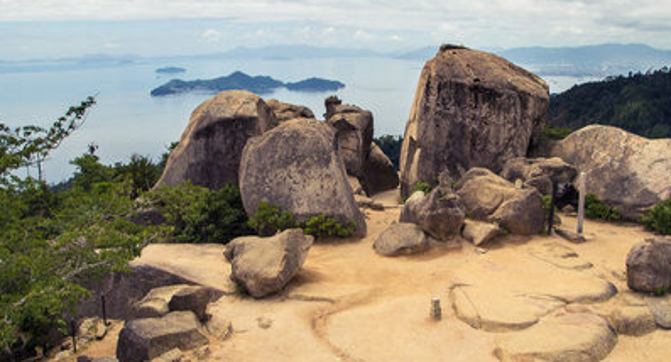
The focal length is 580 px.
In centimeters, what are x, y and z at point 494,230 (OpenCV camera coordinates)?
(466, 146, 1680)

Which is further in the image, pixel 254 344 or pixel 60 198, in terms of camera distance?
pixel 60 198

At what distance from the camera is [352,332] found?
1194cm

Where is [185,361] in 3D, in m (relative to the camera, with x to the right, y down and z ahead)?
(-2.73, 3.27, 10.54)

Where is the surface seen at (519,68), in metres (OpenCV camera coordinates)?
(8.03, -4.89, 24.96)

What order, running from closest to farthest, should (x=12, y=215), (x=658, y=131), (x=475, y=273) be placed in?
(x=12, y=215) → (x=475, y=273) → (x=658, y=131)

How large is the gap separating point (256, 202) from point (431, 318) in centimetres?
785

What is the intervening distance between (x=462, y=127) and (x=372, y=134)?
588 cm

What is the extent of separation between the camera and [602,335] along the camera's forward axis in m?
10.9

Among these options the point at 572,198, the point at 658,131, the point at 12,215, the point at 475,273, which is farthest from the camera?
the point at 658,131

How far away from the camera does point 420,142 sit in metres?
23.6

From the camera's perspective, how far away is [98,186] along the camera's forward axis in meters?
12.3

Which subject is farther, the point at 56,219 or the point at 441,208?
the point at 441,208

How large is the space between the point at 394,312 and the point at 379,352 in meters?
1.70

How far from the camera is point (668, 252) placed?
1286 centimetres

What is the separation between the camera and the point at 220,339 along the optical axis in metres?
11.7

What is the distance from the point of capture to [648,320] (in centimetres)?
1146

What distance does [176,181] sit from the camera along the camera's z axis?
21.6 m

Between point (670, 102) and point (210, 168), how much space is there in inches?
1756

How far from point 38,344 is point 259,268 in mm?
5299

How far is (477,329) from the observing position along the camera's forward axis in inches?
463

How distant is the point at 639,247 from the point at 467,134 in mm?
10883

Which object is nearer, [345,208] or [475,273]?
[475,273]
